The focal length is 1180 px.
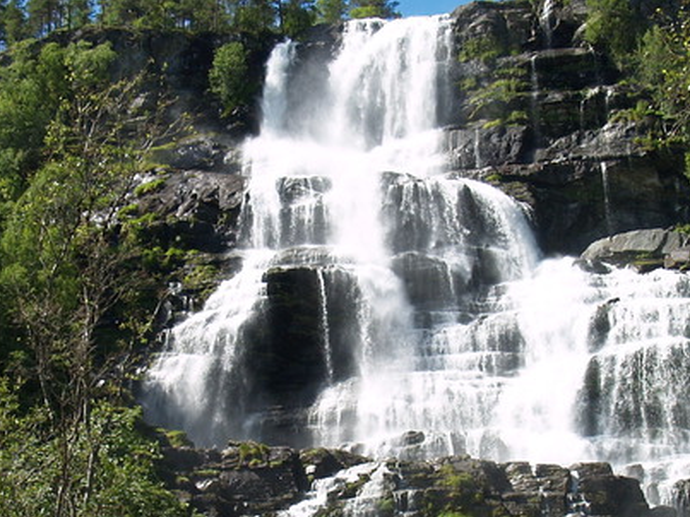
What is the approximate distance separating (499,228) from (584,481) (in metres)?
21.8

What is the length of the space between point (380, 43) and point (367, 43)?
38.3 inches

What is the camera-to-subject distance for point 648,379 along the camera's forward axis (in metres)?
42.3

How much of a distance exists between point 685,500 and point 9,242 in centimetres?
2787

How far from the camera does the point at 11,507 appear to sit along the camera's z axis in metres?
13.5

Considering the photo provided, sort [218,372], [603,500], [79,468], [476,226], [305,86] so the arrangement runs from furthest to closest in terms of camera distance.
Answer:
[305,86], [476,226], [218,372], [603,500], [79,468]

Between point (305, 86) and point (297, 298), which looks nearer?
point (297, 298)

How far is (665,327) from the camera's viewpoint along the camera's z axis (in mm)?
45270

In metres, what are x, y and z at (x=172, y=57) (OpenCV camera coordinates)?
(-10.83, -12.43, 76.20)

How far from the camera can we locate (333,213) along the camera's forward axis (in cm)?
5592

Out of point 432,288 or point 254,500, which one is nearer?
point 254,500

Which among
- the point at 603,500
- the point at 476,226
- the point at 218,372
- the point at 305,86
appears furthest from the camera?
the point at 305,86

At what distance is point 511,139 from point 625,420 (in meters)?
25.6

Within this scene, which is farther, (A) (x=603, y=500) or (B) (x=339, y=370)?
(B) (x=339, y=370)

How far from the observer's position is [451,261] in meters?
53.3

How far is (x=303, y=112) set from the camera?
71.8 metres

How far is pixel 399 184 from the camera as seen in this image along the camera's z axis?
185ft

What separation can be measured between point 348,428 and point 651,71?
28.0 metres

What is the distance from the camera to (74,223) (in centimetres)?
1343

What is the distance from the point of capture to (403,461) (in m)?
37.6

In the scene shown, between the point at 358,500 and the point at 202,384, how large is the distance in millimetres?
12583

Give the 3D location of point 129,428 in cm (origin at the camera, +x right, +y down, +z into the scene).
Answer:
(-446, 352, 2419)

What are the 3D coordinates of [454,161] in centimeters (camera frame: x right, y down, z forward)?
(588, -508, 6442)
